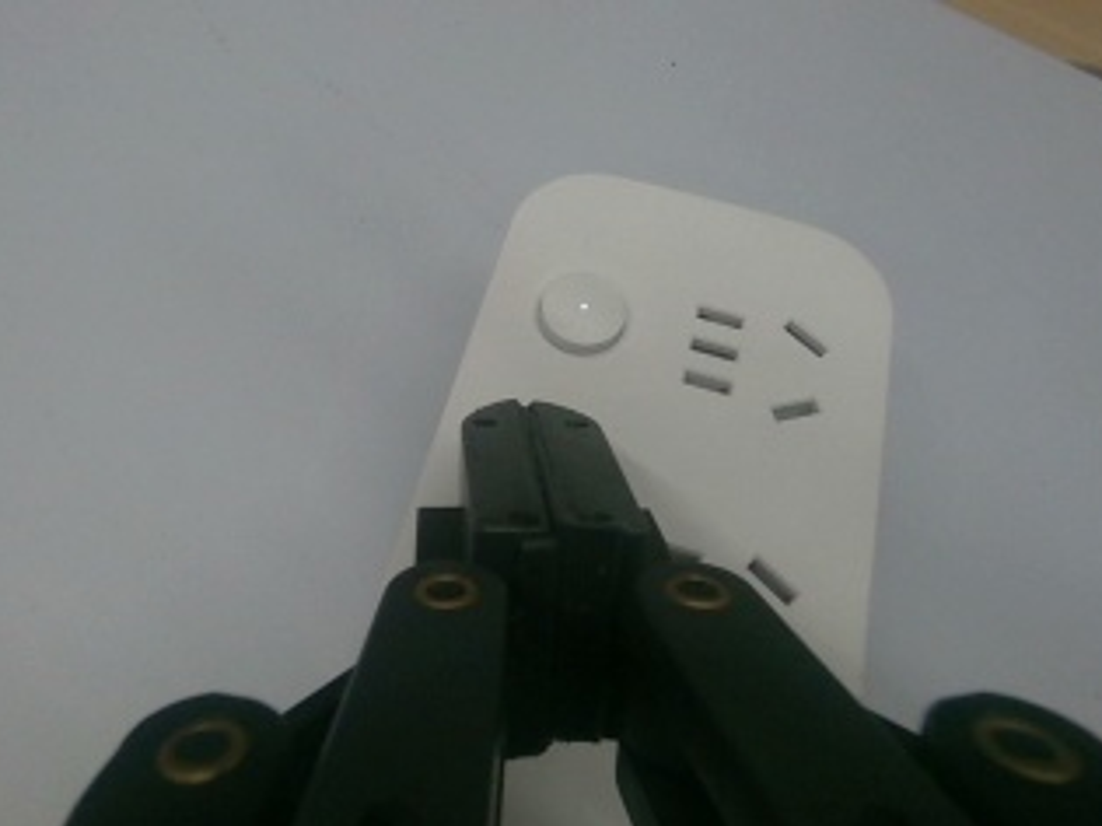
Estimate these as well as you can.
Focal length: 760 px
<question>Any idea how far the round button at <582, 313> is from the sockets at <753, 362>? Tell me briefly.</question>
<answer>Roughly 1.1 inches in a straight line.</answer>
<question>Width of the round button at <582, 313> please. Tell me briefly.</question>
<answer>About 0.6 inches.</answer>
